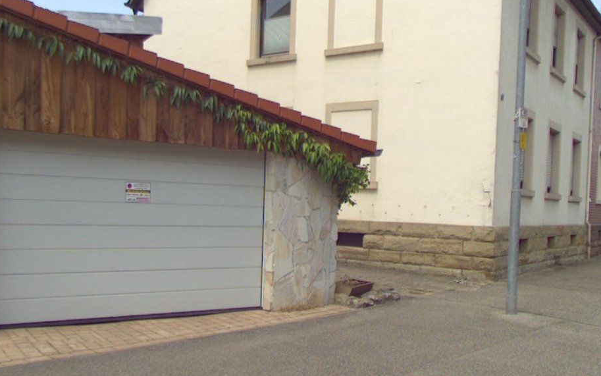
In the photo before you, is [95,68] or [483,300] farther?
[483,300]

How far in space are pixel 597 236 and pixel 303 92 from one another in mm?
11397

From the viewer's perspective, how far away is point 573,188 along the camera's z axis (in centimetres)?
1807

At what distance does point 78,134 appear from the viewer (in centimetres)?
677

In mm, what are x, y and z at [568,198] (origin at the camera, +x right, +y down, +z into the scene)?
(7170, 292, 17784)

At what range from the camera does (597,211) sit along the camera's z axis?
2109 cm

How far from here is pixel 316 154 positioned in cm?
829

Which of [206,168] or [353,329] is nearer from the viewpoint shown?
[353,329]

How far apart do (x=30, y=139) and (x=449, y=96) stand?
8901 millimetres

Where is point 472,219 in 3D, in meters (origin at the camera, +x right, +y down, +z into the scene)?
(3.41, 0.61, 13.05)

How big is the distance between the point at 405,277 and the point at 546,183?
208 inches

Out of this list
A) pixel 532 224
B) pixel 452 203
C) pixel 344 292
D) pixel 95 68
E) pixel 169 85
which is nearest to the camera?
pixel 95 68

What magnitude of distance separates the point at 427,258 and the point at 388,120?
294cm

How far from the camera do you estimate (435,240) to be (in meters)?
13.4

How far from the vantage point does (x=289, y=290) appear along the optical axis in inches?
332

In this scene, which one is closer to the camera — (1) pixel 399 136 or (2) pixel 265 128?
(2) pixel 265 128

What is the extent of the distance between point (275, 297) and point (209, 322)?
3.67 ft

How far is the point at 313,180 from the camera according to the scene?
8671 millimetres

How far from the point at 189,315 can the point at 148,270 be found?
751 millimetres

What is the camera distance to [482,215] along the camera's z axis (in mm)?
12948

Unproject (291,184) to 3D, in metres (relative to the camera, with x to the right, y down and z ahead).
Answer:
(-0.11, -0.05, 8.46)

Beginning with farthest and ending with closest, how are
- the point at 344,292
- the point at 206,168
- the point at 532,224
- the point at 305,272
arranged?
the point at 532,224 > the point at 344,292 > the point at 305,272 > the point at 206,168

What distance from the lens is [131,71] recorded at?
7.05 metres
